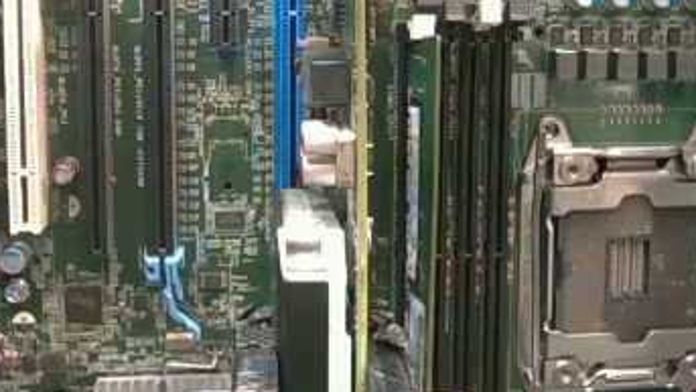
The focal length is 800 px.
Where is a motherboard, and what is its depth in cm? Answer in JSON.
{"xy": [607, 9], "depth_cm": 26.4}
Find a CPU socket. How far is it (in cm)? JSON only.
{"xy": [625, 224], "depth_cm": 26.8}
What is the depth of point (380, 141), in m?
0.260
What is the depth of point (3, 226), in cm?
25.1
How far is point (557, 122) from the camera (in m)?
0.264
